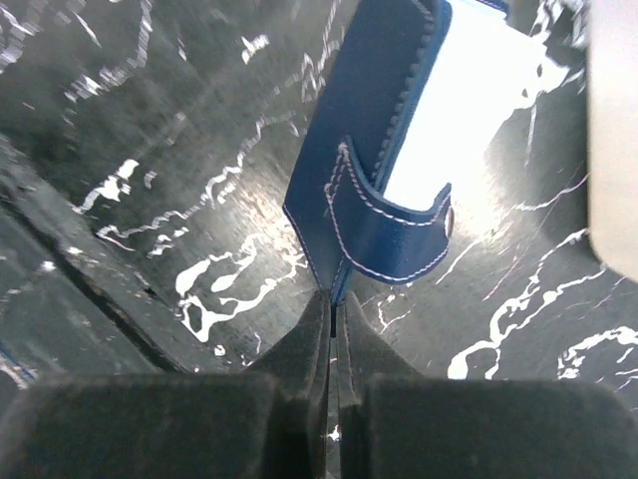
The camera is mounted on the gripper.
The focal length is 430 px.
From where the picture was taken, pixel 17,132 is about 23.6 cm away.
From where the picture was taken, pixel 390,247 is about 11.2 cm away.
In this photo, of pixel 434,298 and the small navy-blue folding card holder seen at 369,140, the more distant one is pixel 434,298.
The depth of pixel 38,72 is 22.8 cm.
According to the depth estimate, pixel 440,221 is 11.3 cm from the camera.
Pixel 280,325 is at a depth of 25.6 cm.
